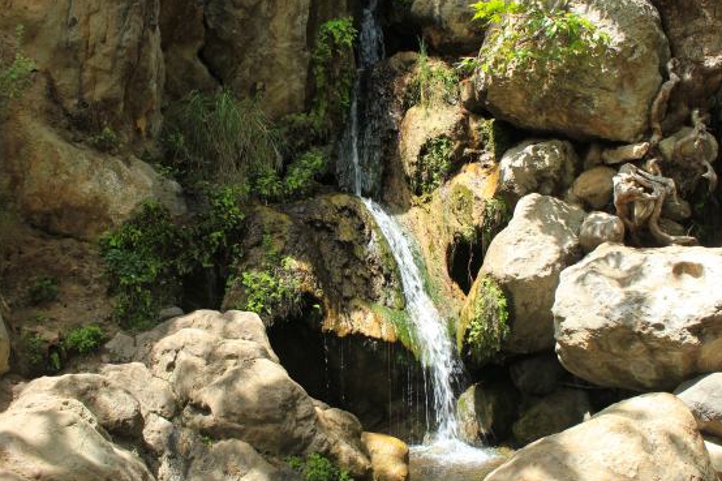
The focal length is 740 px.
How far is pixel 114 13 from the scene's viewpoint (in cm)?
803

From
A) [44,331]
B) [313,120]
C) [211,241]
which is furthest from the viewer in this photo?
[313,120]

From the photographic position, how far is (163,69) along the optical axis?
9.06 m

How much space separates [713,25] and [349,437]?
655 centimetres

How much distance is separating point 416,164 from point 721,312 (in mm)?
4533

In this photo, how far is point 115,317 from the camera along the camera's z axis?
719 cm

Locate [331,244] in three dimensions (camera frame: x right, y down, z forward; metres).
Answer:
(-0.34, 0.04, 8.59)

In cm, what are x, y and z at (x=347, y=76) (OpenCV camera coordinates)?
(-20, -237, 1071)

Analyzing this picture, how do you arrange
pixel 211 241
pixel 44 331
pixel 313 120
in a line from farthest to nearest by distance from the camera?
pixel 313 120, pixel 211 241, pixel 44 331

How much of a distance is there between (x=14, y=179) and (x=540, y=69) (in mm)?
5844

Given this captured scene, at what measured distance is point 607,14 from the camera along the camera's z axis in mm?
8605

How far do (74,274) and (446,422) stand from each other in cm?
416

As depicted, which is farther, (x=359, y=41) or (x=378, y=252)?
(x=359, y=41)

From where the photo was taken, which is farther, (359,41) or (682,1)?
(359,41)

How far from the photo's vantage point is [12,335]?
21.5 feet

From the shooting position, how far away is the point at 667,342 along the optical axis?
6472 millimetres

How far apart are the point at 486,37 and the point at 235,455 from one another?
617cm

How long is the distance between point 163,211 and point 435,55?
17.7 ft

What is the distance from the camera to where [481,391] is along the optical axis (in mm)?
8185

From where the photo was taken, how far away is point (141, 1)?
819cm

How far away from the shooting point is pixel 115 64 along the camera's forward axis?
8085mm

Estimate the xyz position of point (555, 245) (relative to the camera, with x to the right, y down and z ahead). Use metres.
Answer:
(2.08, 0.06, 7.88)

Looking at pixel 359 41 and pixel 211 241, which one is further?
pixel 359 41
